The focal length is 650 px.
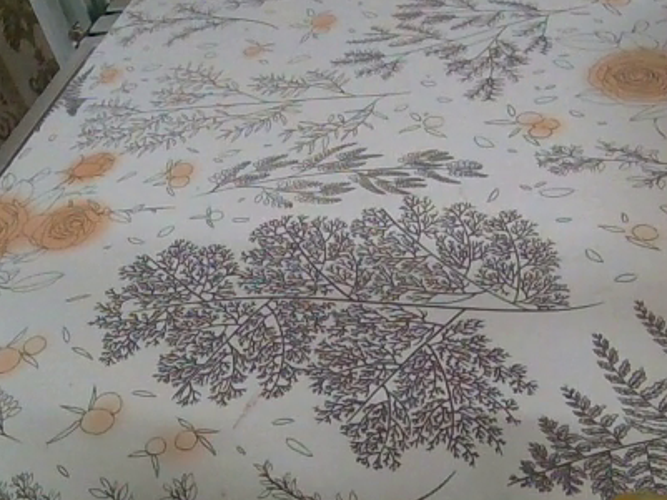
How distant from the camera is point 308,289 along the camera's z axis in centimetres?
21.7

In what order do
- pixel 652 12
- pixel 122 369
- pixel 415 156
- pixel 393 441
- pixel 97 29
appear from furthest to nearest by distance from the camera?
pixel 97 29 → pixel 652 12 → pixel 415 156 → pixel 122 369 → pixel 393 441

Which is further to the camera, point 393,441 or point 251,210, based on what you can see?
point 251,210

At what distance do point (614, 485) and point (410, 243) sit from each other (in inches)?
3.89

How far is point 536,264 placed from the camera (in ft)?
0.702

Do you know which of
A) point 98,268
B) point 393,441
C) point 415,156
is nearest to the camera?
point 393,441

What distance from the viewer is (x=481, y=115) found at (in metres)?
0.274

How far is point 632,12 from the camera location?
1.038 feet

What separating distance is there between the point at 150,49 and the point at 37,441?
0.796 feet

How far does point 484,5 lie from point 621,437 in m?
0.240

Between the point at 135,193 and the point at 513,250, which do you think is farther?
the point at 135,193

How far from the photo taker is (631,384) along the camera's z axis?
180 millimetres

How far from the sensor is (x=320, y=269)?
223 millimetres

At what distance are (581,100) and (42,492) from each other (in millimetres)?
244

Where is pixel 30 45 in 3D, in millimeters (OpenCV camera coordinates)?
(-208, -141, 434)

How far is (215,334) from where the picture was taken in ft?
0.680

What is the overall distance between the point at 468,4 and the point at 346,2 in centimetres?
6.4

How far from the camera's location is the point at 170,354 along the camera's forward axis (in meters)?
0.203

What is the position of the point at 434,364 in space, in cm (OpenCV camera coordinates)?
(2.9, 3.4, 19.1)

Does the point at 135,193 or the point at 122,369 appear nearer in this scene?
the point at 122,369

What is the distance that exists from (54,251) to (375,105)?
148mm

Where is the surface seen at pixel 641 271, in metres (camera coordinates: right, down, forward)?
(0.093, 0.007, 0.208)

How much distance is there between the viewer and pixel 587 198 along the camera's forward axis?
23.3 centimetres
